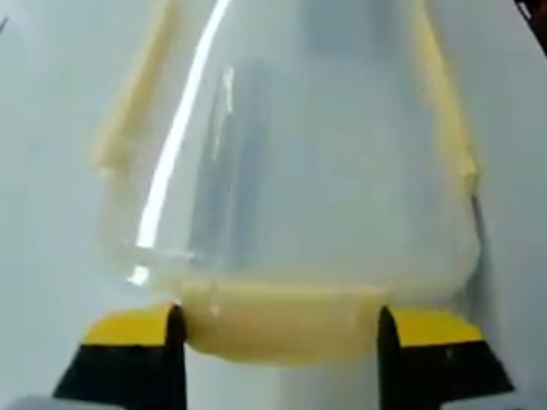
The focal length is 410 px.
<question>the point at column 403, row 355 or the point at column 112, row 243 nearer to camera</question>
<answer>the point at column 403, row 355</answer>
<question>Order the point at column 328, row 372 and the point at column 499, row 126 by distance to the camera: which is closest?</question>
<answer>the point at column 328, row 372</answer>
<question>depth of the point at column 14, row 120 relative to the point at column 413, row 185, how much more</question>
<answer>9.8 cm</answer>
<question>How far is the point at column 35, row 87 from where the picture was taken?</question>
<answer>31.5 cm</answer>
<question>Roughly how far is the point at column 499, row 126 from the point at column 413, row 185 in the actual scene?</question>
<answer>11.0 cm</answer>
